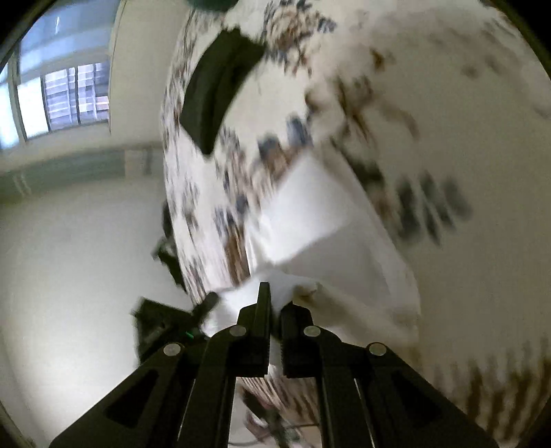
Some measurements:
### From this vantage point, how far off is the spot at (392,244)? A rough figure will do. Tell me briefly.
Roughly 16 centimeters.

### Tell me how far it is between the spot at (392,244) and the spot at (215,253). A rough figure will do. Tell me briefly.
About 42 centimeters, straight-line.

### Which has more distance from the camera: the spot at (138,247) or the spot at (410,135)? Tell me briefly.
The spot at (138,247), by depth.

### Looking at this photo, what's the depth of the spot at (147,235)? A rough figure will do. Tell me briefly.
The camera is 191 centimeters from the spot at (147,235).

